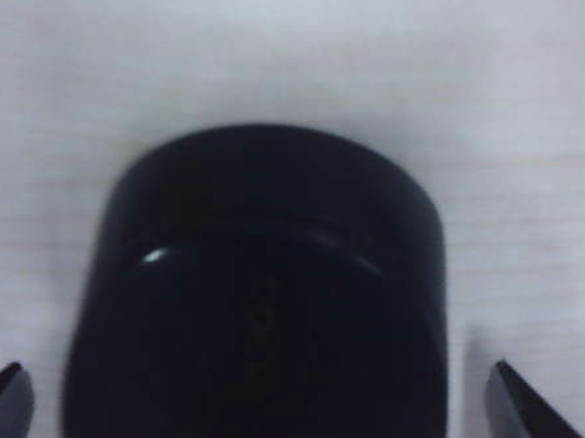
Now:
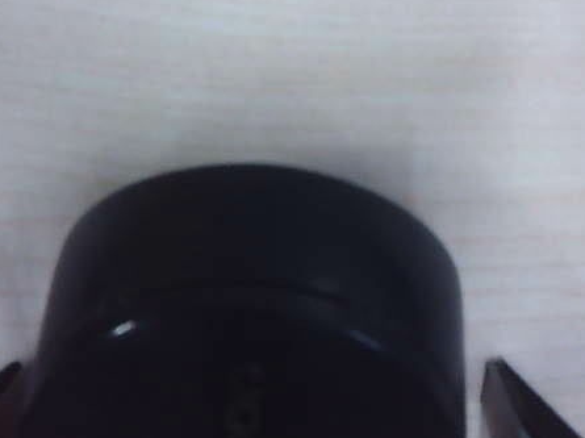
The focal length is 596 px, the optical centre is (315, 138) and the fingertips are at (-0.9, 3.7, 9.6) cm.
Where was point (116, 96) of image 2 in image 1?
[153, 74]
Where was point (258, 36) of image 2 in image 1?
[272, 23]
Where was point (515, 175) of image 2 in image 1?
[494, 142]
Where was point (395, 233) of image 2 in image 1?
[388, 182]
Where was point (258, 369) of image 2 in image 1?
[273, 283]
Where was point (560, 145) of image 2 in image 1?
[532, 116]
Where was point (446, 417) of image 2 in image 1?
[429, 336]
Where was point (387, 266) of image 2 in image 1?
[380, 206]
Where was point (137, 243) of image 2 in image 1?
[175, 185]
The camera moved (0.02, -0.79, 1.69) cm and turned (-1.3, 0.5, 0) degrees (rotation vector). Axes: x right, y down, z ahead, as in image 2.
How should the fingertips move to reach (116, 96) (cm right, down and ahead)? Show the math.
In image 1: (153, 74)
Lens distortion: small
Without the rotation = (153, 74) rotated by (1.3, -0.5, 0) degrees = (147, 60)
Disparity in y = 60 − 96 = -36 px
Pixels from centre = 60 − 138 = -78 px
Depth = (focal length × move down − pixels from centre × move ahead) / disparity = (596 × (-0.79) − (-78) × 1.69) / (-36) = (-470.84 − (-131.82)) / (-36) = -339.02 / (-36) = 9.4 cm
Right of the camera = (x − centre x) × depth / focal length = (116 − 315) × 9.4 / 596 = -3.1 cm
Down from the camera = (y − centre y) × depth / focal length = (96 − 138) × 9.4 / 596 = -0.7 cm
Offset = (right, down, depth) − fingertips = (-3.1, -0.7, 9.4) − (-0.9, 3.7, 9.6) = (-2.2, -4.4, -0.2) cm
Between the fingers? no
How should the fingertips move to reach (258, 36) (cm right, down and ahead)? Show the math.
In image 1: (272, 23)
Lens distortion: small
Without the rotation = (272, 23) rotated by (1.3, -0.5, 0) degrees = (267, 9)
Disparity in y = 9 − 36 = -27 px
Pixels from centre = 9 − 138 = -129 px
Depth = (focal length × move down − pixels from centre × move ahead) / disparity = (596 × (-0.79) − (-129) × 1.69) / (-27) = (-470.84 − (-218.01)) / (-27) = -252.83 / (-27) = 9.4 cm
Right of the camera = (x − centre x) × depth / focal length = (258 − 315) × 9.4 / 596 = -0.9 cm
Down from the camera = (y − centre y) × depth / focal length = (36 − 138) × 9.4 / 596 = -1.6 cm
Offset = (right, down, depth) − fingertips = (-0.9, -1.6, 9.4) − (-0.9, 3.7, 9.6) = (0.0, -5.3, -0.2) cm
Between the fingers? no
